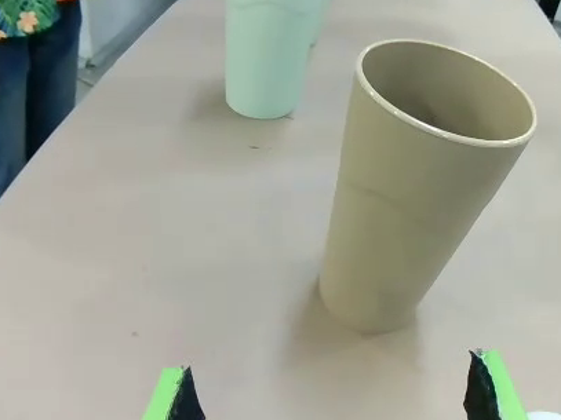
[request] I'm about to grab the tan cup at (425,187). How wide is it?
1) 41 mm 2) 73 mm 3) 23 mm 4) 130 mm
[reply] 2
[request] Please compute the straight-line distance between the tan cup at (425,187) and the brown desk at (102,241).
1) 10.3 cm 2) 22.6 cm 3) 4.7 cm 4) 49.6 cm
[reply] 2
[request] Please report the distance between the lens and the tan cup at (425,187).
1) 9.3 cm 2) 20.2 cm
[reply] 2
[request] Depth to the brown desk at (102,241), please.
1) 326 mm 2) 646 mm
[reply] 1
